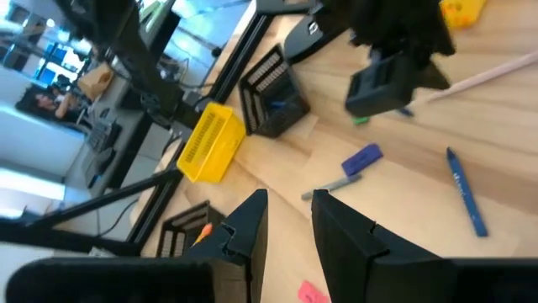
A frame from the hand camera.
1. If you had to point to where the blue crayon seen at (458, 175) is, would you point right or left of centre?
Right.
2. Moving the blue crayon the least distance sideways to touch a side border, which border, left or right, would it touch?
Right.
